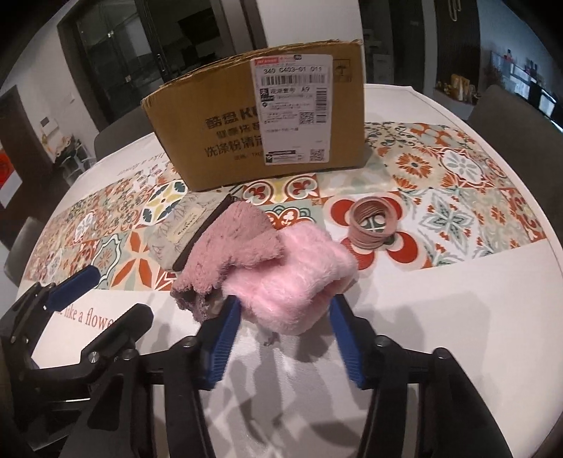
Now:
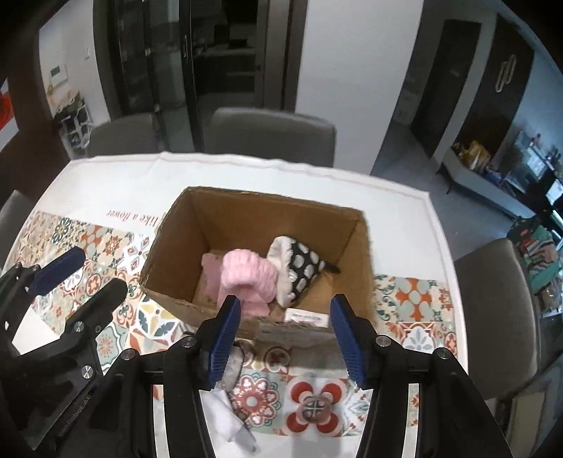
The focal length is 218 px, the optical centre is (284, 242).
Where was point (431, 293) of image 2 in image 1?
[447, 132]
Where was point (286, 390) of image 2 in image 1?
[324, 213]
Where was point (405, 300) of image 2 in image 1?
[423, 134]
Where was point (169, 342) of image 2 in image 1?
[173, 217]
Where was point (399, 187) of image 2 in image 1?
[382, 86]
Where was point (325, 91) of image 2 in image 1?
hidden
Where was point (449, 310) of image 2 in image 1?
[474, 143]
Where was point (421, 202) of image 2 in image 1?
[407, 92]
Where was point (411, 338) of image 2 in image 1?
[448, 158]
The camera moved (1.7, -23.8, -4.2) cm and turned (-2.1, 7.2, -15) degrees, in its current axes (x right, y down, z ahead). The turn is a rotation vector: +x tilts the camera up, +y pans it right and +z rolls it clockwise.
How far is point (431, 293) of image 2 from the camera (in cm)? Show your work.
Same point in image 1: (447, 132)
Lens distortion: too large to triangulate
Depth by eye ≈ 35.4 cm
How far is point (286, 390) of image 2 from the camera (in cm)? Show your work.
Same point in image 1: (324, 213)
Lens distortion: too large to triangulate
Depth by eye ≈ 25.6 cm
